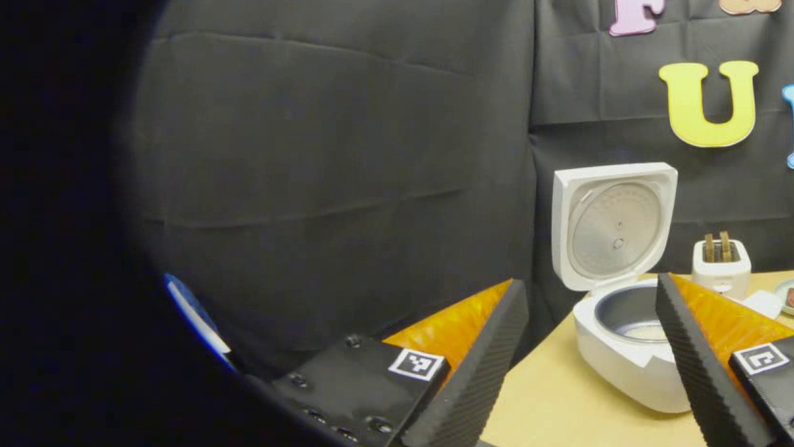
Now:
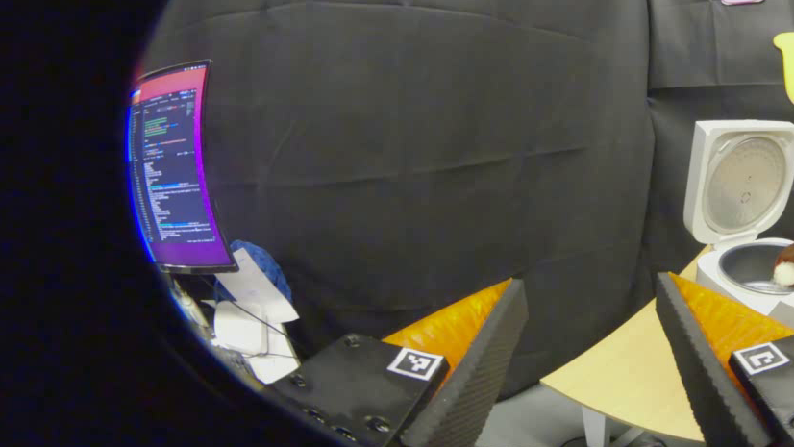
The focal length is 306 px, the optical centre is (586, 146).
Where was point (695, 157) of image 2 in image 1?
[556, 209]
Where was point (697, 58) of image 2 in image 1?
[580, 92]
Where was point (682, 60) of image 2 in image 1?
[564, 94]
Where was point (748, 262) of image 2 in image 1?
[625, 308]
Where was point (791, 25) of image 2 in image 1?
[679, 56]
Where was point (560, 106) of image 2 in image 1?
[432, 146]
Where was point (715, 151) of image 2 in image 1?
[576, 202]
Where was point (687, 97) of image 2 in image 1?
[569, 133]
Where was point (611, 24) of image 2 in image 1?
[492, 57]
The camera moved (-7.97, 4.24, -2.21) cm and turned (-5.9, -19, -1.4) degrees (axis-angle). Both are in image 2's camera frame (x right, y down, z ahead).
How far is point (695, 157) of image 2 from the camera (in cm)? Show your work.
Same point in image 1: (556, 209)
Lens distortion: too large to triangulate
Estimated depth ≈ 51.4 cm
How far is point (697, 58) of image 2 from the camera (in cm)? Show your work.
Same point in image 1: (580, 92)
Lens distortion: too large to triangulate
Estimated depth ≈ 112.4 cm
